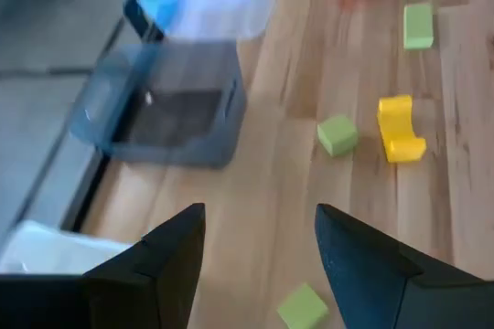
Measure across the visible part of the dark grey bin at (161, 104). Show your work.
Physical span ≈ 15.3 cm
Opposite edges: (158, 44), (158, 162)
Span in pixels = 162 - 44 = 118 px
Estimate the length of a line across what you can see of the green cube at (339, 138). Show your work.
Physical span ≈ 4.1 cm
Opposite edges: (329, 118), (346, 151)
Span in pixels = √((346 - 329)² + (151 - 118)²) = 37 px
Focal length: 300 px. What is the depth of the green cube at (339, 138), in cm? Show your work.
Depth = focal length × physical span / span in pixels = 300 × 4.1 / 37 = 33.2 cm
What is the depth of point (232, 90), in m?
0.323
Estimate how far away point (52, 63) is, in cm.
250.0
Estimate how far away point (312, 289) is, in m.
0.276
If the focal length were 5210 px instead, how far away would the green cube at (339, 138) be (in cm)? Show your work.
Depth = focal length × physical span / span in pixels = 5210 × 4.1 / 37 = 577.3 cm
